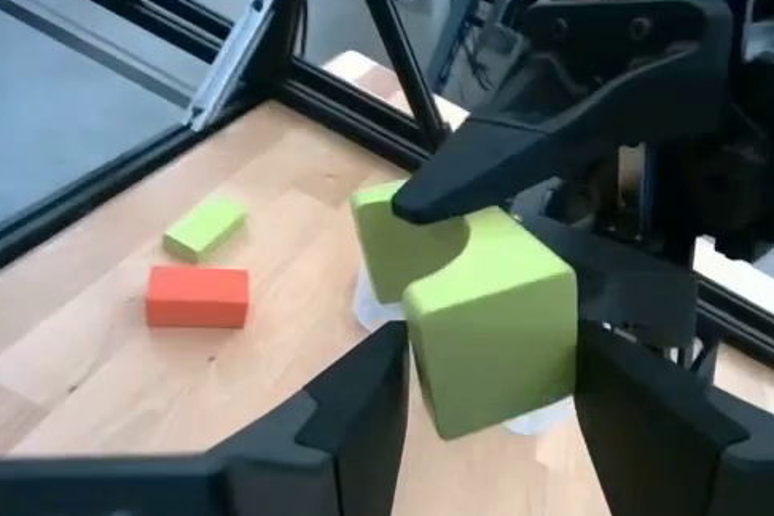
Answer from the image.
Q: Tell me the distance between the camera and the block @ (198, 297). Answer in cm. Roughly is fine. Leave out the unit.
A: 33
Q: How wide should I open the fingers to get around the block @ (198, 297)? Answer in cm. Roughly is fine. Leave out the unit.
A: 4
